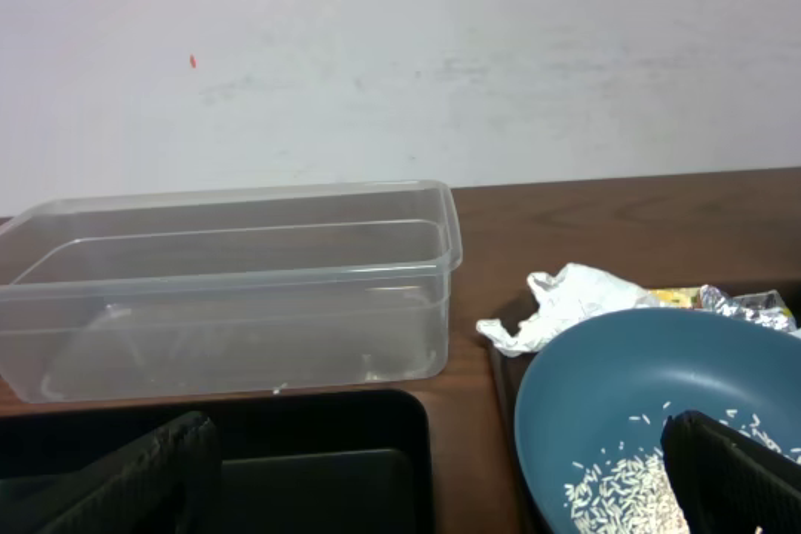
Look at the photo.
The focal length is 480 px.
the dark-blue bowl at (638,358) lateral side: right
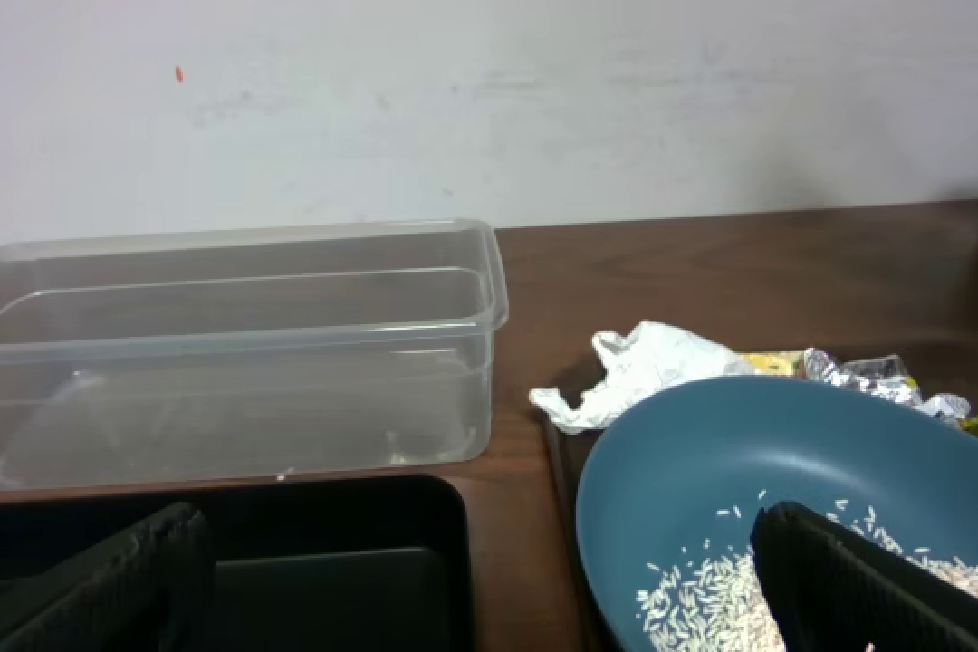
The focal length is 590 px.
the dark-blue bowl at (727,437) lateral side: right
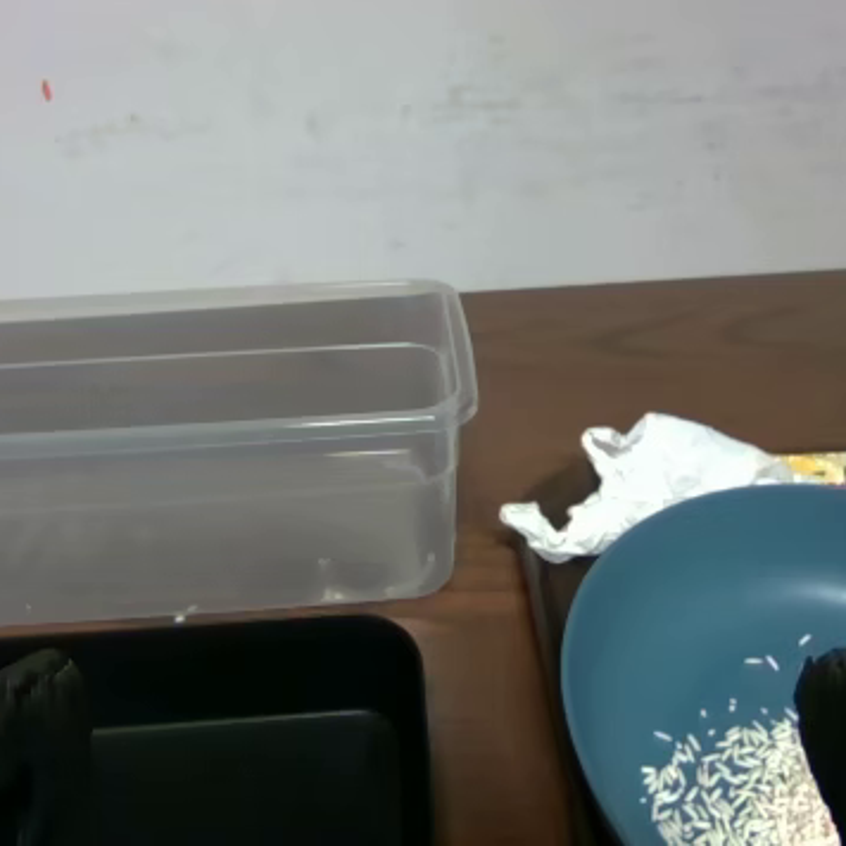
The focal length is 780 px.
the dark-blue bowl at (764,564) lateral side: right
